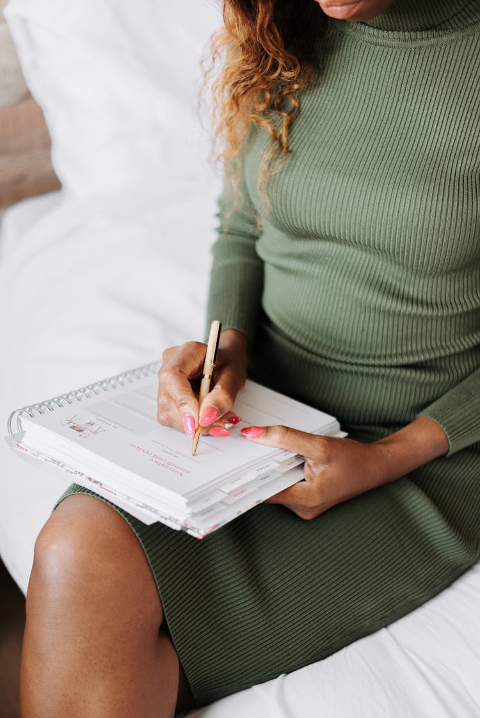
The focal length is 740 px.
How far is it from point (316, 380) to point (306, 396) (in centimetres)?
3

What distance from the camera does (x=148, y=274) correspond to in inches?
50.4

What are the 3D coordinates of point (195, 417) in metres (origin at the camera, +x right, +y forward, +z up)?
(-0.04, 0.73, -0.06)

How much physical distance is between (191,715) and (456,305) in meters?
0.54

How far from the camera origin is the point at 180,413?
750mm

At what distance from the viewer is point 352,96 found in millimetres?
858

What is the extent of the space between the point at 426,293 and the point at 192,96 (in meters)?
0.75

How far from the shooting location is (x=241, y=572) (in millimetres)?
738

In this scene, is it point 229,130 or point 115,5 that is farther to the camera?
point 115,5

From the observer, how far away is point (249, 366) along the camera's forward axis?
1052 millimetres

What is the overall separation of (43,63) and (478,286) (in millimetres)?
925

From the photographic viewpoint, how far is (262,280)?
107 cm

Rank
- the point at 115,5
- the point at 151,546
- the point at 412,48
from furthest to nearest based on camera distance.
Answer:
1. the point at 115,5
2. the point at 412,48
3. the point at 151,546

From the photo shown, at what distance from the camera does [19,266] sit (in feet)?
4.50

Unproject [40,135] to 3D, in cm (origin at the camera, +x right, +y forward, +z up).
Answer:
(-40, 148, 45)

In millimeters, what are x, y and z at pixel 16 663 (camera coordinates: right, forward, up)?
(-362, 1200, -495)

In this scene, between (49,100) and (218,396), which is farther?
(49,100)

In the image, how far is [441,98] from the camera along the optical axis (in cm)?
82

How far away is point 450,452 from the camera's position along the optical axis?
35.1 inches

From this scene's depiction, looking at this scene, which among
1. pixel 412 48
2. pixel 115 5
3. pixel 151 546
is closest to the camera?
pixel 151 546

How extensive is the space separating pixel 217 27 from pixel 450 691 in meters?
1.19

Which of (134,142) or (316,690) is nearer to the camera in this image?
(316,690)

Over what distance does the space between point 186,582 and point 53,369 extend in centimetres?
50
